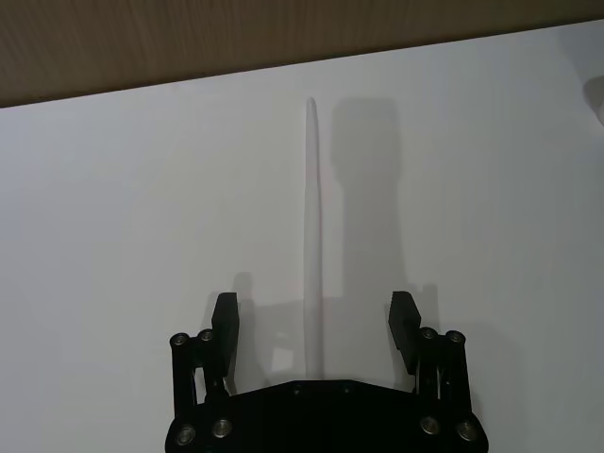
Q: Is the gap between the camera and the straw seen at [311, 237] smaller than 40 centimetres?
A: yes
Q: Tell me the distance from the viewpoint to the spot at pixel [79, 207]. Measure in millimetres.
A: Maybe 219 millimetres.
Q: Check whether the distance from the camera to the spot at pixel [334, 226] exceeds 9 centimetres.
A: yes
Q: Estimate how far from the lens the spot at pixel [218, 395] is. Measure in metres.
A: About 0.136 metres.
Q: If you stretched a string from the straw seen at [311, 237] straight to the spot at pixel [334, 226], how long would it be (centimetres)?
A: They're about 1.6 centimetres apart.
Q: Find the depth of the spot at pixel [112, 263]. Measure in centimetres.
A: 19.9 centimetres.
